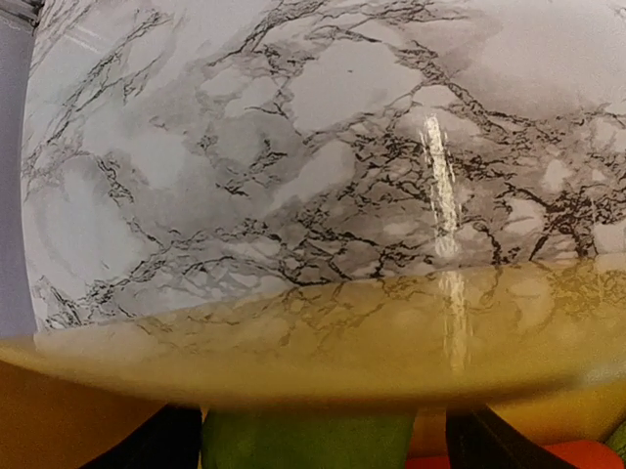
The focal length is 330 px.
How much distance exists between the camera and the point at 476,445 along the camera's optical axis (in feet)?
0.230

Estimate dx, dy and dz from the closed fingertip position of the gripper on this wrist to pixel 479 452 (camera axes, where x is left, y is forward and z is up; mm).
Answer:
(-42, -25, -3)

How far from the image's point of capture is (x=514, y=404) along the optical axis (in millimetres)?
116

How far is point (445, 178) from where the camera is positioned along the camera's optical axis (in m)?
0.124

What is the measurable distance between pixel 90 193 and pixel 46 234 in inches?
2.51

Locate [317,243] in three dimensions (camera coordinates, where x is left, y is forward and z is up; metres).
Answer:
(0.001, 0.137, -0.001)

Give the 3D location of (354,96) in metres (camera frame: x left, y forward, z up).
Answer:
(-0.015, 0.130, 0.061)

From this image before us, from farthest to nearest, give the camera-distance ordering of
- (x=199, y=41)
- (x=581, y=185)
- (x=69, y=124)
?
(x=69, y=124) > (x=199, y=41) > (x=581, y=185)

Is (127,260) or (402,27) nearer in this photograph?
(402,27)

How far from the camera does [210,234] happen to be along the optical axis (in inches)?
5.85

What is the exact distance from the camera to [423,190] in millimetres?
126

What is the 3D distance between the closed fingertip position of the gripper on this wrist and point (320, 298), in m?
0.054

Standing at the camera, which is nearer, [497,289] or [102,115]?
[497,289]

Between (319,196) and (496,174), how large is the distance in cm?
7.4

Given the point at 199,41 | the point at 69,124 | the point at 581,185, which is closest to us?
the point at 581,185

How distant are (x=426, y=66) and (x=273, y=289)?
11.8 cm

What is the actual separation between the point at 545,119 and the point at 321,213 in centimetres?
10.7

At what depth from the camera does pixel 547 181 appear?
113 mm

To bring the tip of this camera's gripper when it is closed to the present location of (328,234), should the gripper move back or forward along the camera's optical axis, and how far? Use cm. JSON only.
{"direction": "forward", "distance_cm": 4.3}

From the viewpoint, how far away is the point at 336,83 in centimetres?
13.2

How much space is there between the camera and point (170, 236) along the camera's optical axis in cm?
15.4

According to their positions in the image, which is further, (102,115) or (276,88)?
(102,115)

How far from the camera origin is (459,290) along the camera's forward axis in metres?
0.125

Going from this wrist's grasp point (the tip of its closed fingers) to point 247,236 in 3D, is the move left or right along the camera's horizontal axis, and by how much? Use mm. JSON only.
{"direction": "left", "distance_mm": 33}

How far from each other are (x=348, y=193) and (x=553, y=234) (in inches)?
3.50

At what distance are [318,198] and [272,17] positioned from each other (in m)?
0.096

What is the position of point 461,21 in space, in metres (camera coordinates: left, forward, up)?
(-0.064, 0.117, 0.099)
